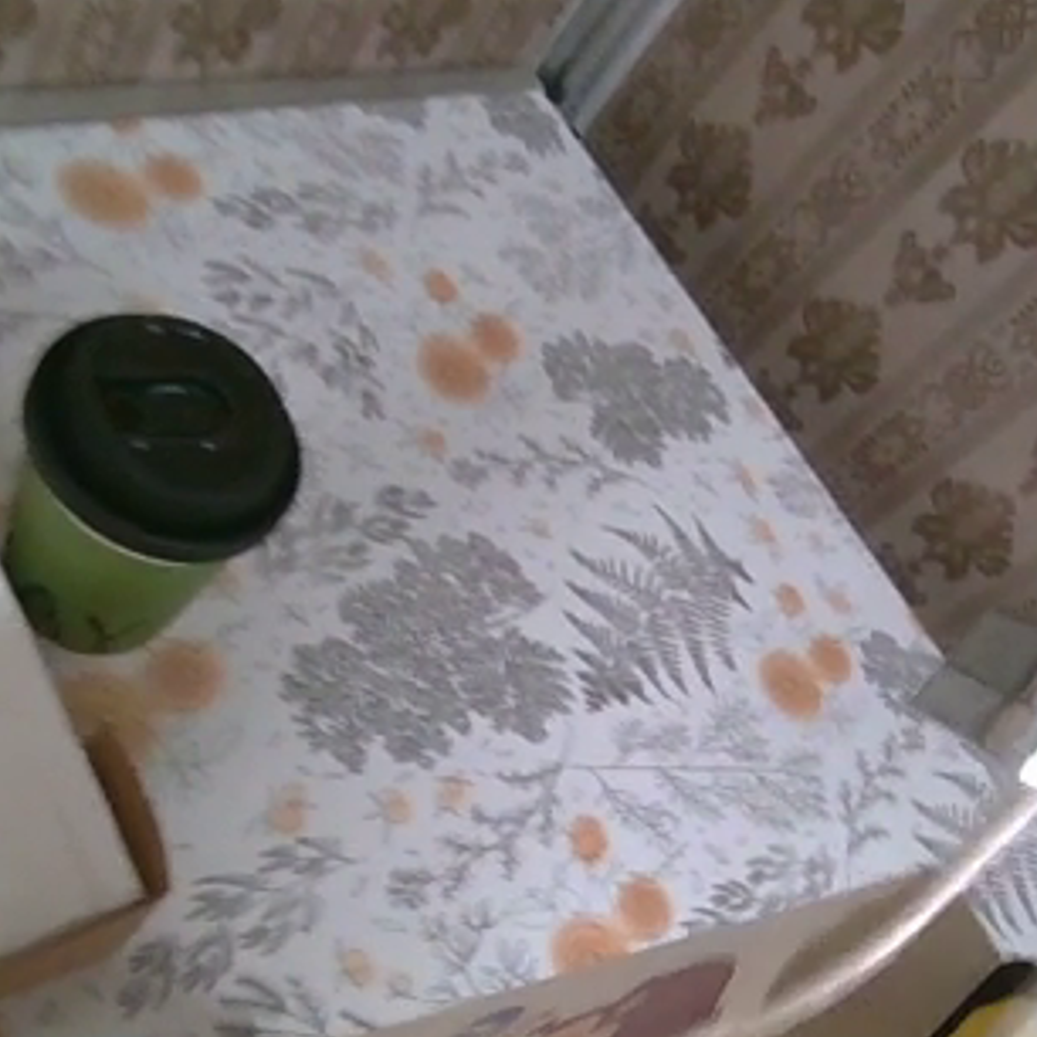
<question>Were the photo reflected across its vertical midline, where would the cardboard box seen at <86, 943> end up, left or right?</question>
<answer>right</answer>
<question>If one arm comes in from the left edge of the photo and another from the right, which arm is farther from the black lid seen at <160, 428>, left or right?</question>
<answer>right</answer>
